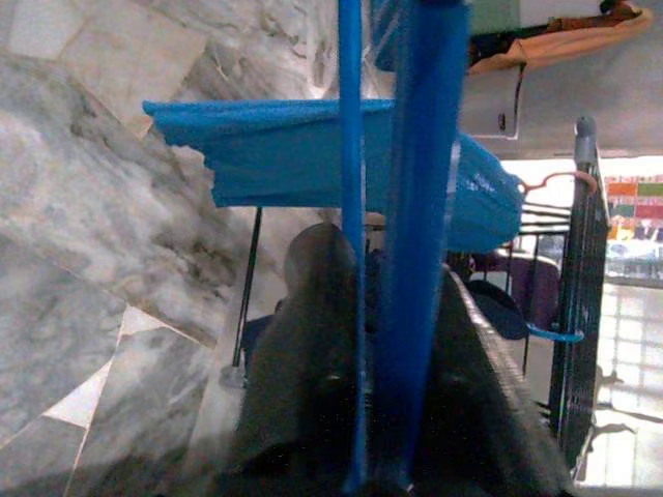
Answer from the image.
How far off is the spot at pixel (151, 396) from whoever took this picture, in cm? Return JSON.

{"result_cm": 92.0}

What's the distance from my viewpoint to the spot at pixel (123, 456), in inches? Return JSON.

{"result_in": 34.6}

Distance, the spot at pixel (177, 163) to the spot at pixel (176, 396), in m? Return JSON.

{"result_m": 0.542}

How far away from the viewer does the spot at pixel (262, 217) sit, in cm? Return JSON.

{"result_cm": 117.2}

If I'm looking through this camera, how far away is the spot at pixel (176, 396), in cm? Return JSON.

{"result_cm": 97.9}

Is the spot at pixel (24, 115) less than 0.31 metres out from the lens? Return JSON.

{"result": false}

